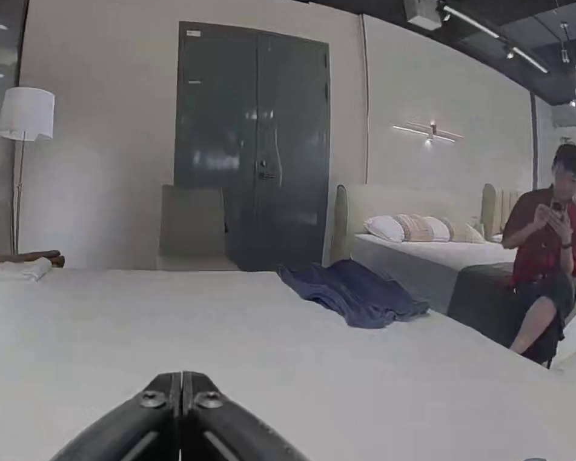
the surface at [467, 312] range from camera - 185 centimeters
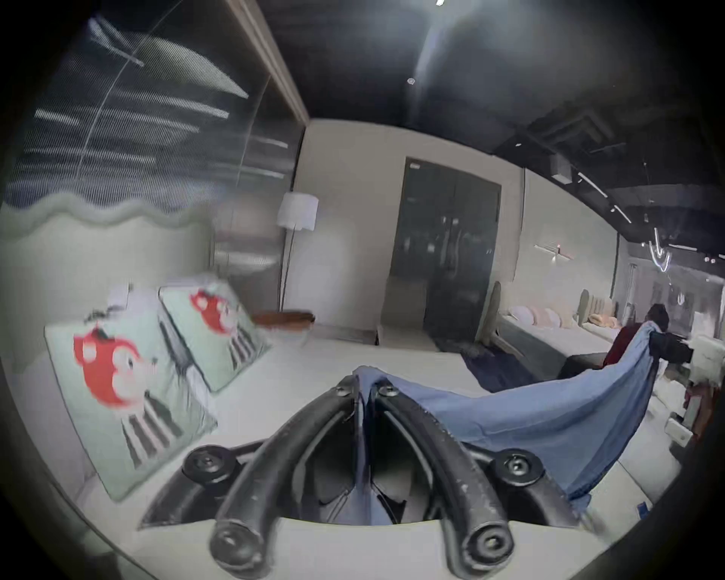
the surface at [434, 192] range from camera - 249 centimeters
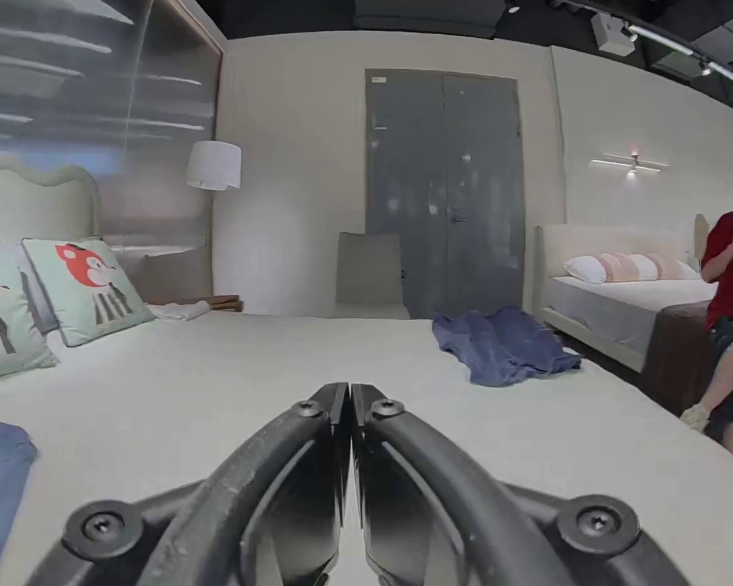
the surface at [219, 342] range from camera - 96 centimeters
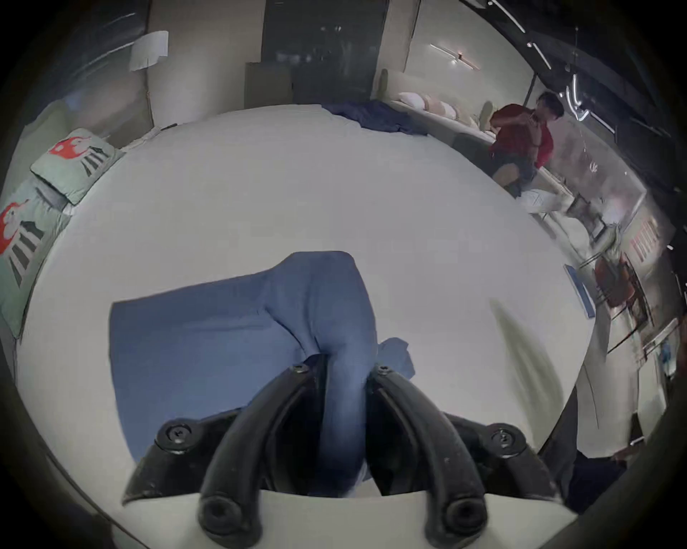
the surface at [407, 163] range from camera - 41 centimeters
